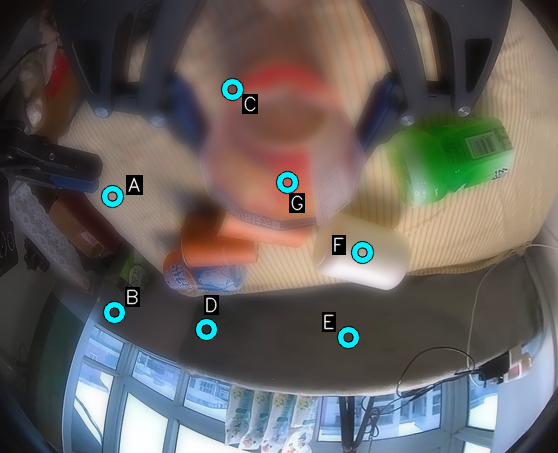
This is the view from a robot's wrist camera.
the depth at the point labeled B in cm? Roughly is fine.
The camera sees the point labeled B at a depth of 58 cm.
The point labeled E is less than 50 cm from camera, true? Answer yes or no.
Yes.
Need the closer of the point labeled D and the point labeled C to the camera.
Of the point labeled D and the point labeled C, the camera is closer to the point labeled C.
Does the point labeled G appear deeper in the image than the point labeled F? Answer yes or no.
No.
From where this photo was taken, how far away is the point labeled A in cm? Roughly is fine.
From where the picture was taken, the point labeled A is about 26 cm away.
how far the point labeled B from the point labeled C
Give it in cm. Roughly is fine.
The Euclidean distance from the point labeled B to the point labeled C measures 87 cm.
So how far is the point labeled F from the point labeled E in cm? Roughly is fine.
A string stretched from the point labeled F to the point labeled E would measure 22 cm.
